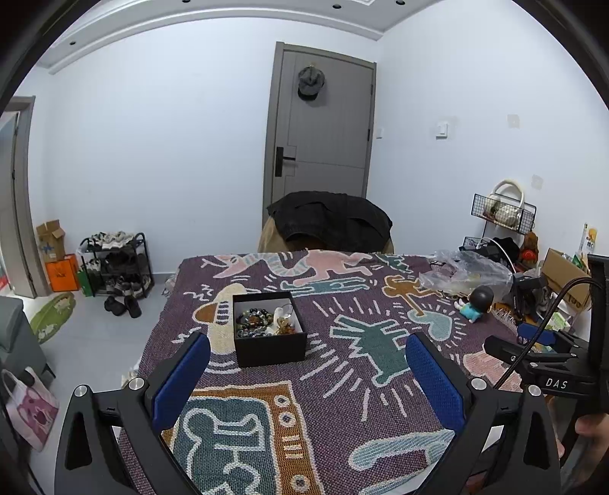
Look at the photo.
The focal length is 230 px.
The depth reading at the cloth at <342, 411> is 26 centimetres.
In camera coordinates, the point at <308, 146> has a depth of 169 centimetres.
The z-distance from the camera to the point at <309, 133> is 164 centimetres.
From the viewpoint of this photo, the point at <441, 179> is 112 centimetres away.
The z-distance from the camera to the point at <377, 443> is 21 centimetres.
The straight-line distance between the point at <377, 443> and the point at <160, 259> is 206 centimetres.
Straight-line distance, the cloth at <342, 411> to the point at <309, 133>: 185 centimetres.
